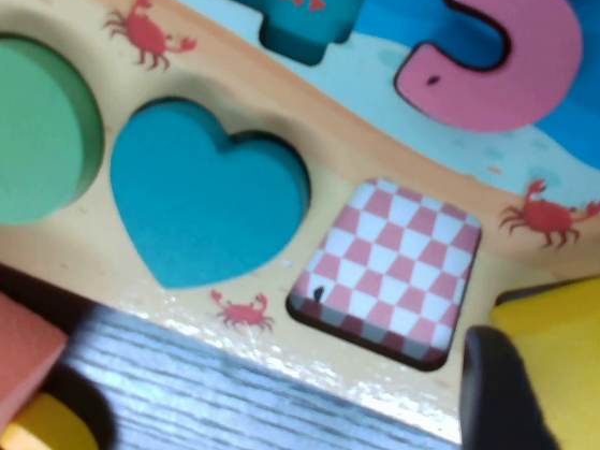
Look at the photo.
Query: What would you say the width of the teal heart seen at (205, 189) is?
(a) 4.8 cm
(b) 2.8 cm
Result: b
Query: Estimate the distance from the camera to the green circle seen at (43, 128).
(a) 9.3 cm
(b) 4.9 cm
Result: a
Query: What distance is the teal heart seen at (205, 189) from the camera at?
(a) 13.6 cm
(b) 9.2 cm
Result: b
